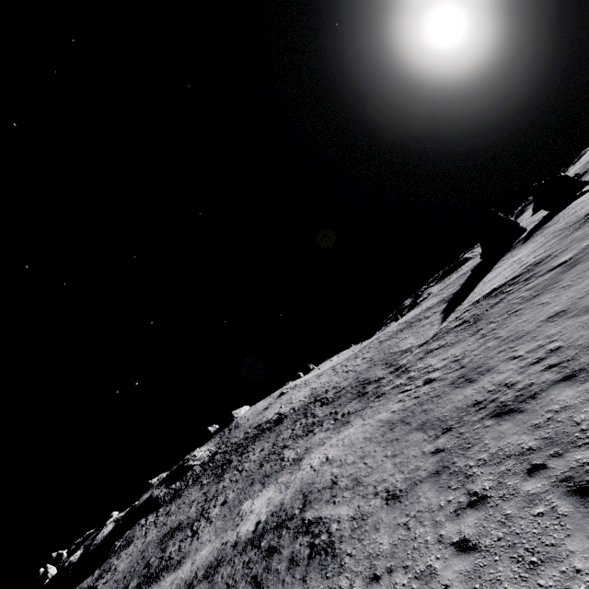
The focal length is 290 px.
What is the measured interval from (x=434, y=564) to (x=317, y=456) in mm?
14884

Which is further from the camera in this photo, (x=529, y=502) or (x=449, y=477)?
(x=449, y=477)

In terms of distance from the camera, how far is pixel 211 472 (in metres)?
43.6

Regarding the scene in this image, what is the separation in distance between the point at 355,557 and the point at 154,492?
56259 mm

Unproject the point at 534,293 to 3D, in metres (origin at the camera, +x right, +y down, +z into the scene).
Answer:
(13.09, -0.08, 16.08)

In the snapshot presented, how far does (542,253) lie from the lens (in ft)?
74.9

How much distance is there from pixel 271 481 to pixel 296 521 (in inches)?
478

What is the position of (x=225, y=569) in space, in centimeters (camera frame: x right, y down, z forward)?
(-322, 1272, 1363)

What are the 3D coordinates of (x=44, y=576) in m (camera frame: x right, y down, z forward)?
(-43.59, 49.21, 51.38)

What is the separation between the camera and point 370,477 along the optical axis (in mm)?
11242

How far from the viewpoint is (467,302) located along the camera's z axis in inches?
1152

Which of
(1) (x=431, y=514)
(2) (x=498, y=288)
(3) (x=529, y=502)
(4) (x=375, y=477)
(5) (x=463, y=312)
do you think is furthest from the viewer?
(5) (x=463, y=312)

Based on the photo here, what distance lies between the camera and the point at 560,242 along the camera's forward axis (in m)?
21.5

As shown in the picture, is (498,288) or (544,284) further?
(498,288)

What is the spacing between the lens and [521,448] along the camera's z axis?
252 inches

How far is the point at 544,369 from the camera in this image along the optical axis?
28.1 ft

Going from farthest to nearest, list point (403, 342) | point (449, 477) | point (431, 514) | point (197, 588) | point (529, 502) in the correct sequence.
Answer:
point (403, 342) → point (197, 588) → point (449, 477) → point (431, 514) → point (529, 502)

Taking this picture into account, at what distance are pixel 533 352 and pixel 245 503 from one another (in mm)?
22353

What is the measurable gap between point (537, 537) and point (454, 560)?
155cm

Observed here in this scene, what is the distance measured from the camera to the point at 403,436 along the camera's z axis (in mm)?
12328

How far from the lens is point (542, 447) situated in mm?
5934

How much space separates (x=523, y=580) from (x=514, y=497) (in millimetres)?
1614

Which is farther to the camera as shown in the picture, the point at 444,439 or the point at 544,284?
the point at 544,284
